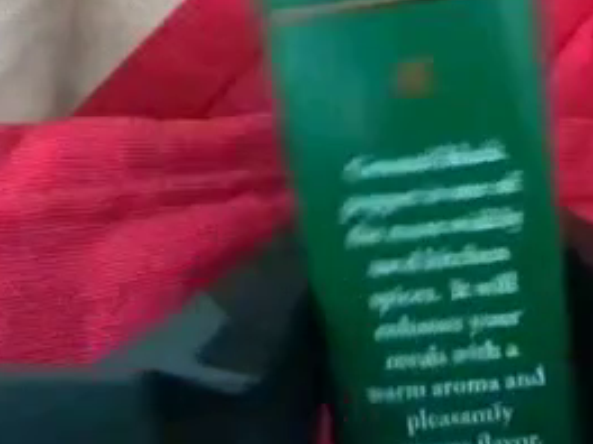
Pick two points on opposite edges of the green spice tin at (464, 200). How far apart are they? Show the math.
Real size ≈ 2.7 cm
Edge pixels: (299, 217), (554, 191)
Size in the image = sqrt((554 - 299)^2 + (217 - 191)^2) = 256 px
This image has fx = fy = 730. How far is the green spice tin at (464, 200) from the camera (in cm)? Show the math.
Depth = focal length * real size / size in the image = 730 * 2.7 / 256 = 7.7 cm
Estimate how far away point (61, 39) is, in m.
0.11
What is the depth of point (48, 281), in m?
0.09
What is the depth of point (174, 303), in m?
0.10
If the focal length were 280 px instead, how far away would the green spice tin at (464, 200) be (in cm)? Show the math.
Depth = focal length * real size / size in the image = 280 * 2.7 / 256 = 3.0 cm
